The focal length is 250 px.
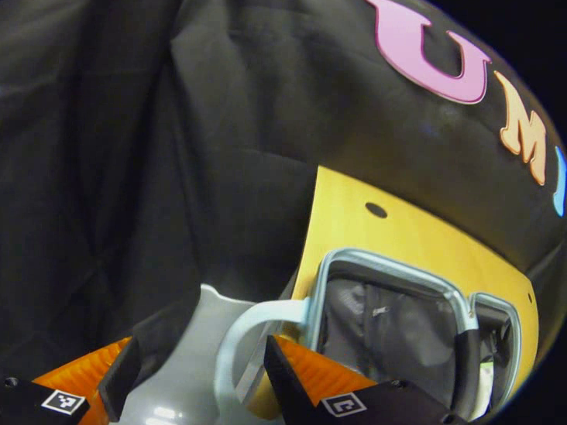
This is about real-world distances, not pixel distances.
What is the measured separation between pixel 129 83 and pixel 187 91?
0.147 m

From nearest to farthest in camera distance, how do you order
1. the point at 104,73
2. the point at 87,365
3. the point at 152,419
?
the point at 87,365 < the point at 104,73 < the point at 152,419

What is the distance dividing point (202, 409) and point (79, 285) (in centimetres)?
61.5

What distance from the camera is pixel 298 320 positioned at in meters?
0.187

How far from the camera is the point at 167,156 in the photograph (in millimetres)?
487

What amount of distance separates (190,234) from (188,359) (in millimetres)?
488

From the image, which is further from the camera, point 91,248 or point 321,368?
point 91,248

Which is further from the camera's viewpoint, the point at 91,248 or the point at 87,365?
the point at 91,248

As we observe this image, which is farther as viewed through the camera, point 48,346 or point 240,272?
point 240,272

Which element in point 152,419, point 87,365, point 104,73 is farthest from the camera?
point 152,419

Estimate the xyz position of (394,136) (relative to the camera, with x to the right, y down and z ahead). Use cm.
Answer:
(26.2, -19.4, 49.8)

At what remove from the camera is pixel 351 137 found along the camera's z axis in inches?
20.59

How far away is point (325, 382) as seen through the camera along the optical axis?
8.2 centimetres

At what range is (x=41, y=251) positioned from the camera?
22.0 centimetres

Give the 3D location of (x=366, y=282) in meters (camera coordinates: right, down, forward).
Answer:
(0.094, 0.080, 0.249)

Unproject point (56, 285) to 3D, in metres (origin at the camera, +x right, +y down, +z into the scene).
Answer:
(-0.346, 0.123, 0.249)

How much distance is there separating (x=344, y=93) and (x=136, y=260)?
609mm

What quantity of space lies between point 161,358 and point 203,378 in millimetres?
164

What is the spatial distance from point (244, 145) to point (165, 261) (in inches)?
15.00

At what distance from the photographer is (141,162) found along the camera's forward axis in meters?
0.418

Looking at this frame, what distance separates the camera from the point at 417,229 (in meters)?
0.487

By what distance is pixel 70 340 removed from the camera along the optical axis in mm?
264

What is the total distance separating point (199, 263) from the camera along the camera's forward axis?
756 mm
